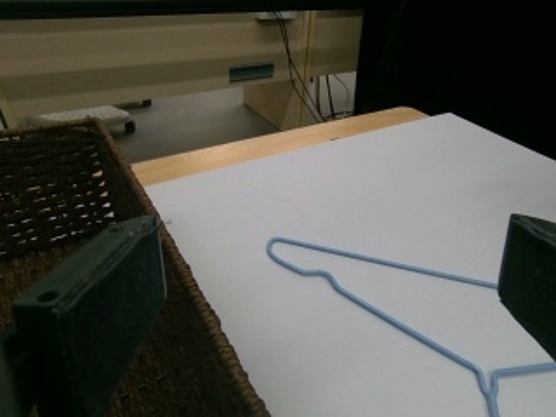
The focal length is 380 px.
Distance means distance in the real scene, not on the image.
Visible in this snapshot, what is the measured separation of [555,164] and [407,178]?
255mm

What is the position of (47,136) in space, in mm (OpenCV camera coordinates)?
(-189, -59, 316)

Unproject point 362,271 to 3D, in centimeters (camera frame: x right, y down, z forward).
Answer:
(8.1, 6.1, 36.0)

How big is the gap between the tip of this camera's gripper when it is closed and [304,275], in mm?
246

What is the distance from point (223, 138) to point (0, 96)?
0.885m

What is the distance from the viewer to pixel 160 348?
0.273 meters

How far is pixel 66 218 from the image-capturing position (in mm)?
359

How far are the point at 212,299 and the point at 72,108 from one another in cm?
127.9

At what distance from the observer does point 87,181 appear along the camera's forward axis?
353 mm

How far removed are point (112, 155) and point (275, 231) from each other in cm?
18.2

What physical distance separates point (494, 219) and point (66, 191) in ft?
1.502

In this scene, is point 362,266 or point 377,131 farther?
point 377,131

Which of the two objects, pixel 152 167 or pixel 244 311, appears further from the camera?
pixel 152 167

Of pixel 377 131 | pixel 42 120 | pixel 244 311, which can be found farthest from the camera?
pixel 42 120

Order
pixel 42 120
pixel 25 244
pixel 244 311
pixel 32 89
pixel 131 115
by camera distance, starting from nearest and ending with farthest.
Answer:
pixel 244 311
pixel 25 244
pixel 32 89
pixel 42 120
pixel 131 115

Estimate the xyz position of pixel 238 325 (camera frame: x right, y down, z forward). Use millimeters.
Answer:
(-31, 95, 305)

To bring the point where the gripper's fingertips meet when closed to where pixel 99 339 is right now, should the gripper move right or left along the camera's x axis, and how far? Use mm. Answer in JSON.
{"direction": "left", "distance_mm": 46}

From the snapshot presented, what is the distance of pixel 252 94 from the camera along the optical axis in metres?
2.132

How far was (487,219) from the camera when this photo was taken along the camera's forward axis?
0.437 metres

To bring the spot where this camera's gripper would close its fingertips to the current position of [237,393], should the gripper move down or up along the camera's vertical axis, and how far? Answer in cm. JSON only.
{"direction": "down", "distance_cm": 6.1}

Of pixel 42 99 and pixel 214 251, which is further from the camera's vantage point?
pixel 42 99

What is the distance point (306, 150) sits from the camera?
55.8 centimetres

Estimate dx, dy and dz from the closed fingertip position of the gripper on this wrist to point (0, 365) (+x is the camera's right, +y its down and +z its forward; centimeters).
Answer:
(-5.3, 1.5, -5.9)

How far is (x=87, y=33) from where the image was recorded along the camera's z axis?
1.240 m

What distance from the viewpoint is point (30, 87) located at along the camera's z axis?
1.229m

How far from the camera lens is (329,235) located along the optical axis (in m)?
0.401

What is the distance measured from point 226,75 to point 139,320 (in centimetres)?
162.2
